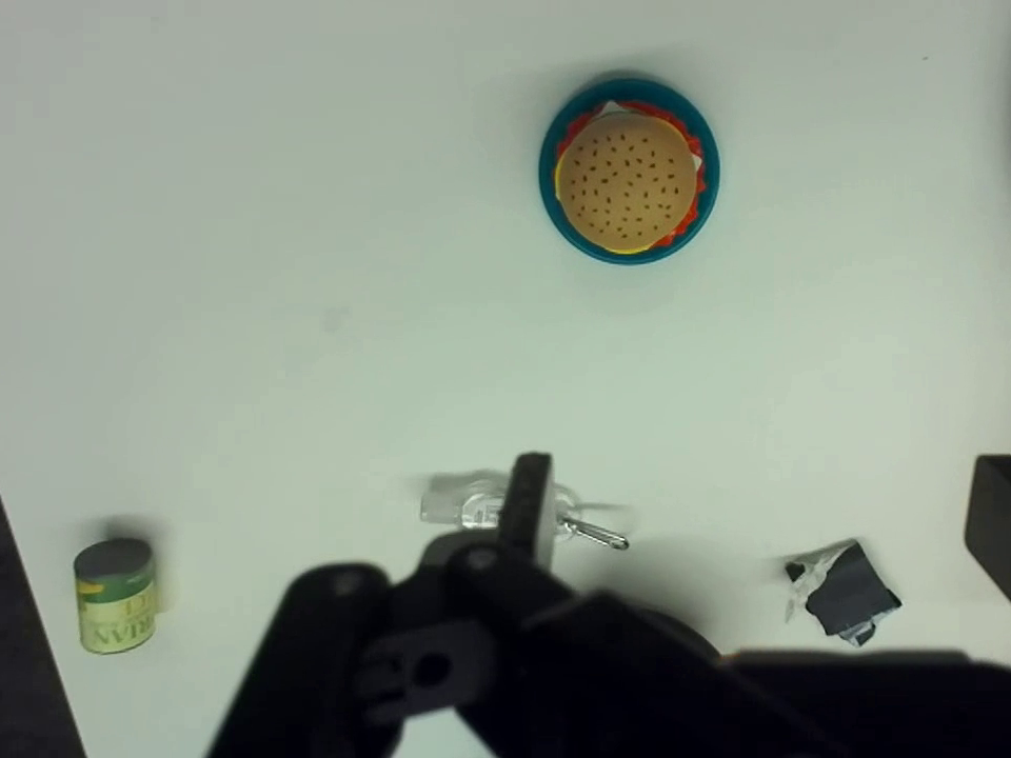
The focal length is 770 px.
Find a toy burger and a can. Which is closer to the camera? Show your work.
Toy burger: pixel (627, 180), depth: about 36.2 cm
Can: pixel (118, 597), depth: about 49.8 cm
Depths: 36.2 < 49.8
Answer: toy burger
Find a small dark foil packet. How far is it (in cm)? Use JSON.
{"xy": [853, 594], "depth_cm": 51.9}
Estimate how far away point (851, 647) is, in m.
0.547
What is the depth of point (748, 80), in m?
0.411
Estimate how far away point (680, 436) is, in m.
0.488
